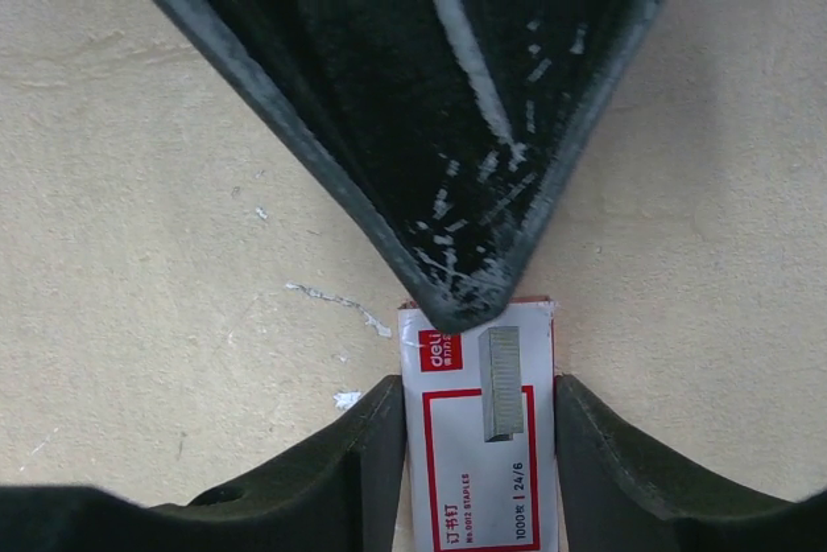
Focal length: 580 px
[request] how far is the hand from the red-and-white box at (484, 472) at the finger tips
(1) 1.1 centimeters
(2) 0.5 centimeters
(3) 0.2 centimeters
(4) 2.2 centimeters
[reply] 4
